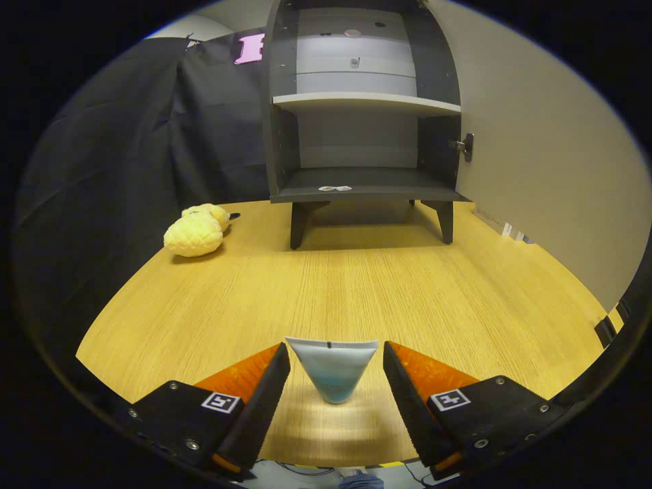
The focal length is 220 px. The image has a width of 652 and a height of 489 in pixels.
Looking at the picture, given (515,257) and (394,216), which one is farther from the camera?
(394,216)

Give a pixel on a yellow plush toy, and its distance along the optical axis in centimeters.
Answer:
[195, 231], 36.5 centimeters

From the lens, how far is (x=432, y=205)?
1.327 feet

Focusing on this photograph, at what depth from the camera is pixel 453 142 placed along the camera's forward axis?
31.9cm

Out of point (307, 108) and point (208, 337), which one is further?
point (307, 108)

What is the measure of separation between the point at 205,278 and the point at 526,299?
55.0 centimetres

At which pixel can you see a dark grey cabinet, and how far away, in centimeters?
[280, 136], 34.9 centimeters

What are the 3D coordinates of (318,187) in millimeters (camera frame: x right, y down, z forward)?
(-15, -115, 384)

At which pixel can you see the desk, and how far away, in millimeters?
[374, 291], 306 millimeters

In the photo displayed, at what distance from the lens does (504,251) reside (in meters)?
0.38

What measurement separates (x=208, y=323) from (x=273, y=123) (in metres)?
0.35

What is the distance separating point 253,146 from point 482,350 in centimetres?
92.1

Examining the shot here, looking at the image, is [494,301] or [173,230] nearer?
[494,301]

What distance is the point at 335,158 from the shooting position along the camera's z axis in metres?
0.56

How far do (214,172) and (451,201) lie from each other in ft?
2.79

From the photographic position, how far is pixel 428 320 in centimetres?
24.2

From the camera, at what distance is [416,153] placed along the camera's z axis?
53.6 cm

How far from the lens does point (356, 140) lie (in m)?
0.53

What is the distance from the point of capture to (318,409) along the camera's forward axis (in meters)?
0.15

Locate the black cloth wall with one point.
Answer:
(123, 155)

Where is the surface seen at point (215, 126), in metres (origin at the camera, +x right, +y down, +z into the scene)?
(-0.454, -0.550, 0.699)
